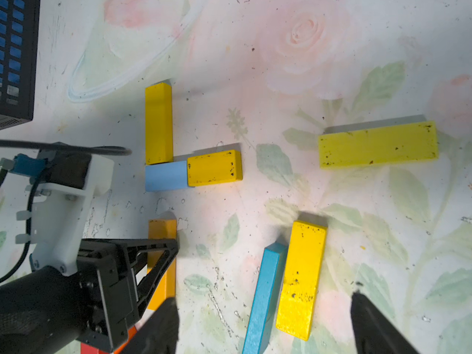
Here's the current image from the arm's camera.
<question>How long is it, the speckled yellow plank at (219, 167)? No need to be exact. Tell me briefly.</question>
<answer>Roughly 6 cm.</answer>
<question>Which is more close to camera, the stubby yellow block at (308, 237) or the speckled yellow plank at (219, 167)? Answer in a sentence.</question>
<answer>That's the stubby yellow block.</answer>
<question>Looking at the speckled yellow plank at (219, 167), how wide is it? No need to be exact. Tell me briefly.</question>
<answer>Just about 3 cm.</answer>
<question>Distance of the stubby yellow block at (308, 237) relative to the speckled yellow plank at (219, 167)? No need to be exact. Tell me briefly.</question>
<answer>About 11 cm.</answer>
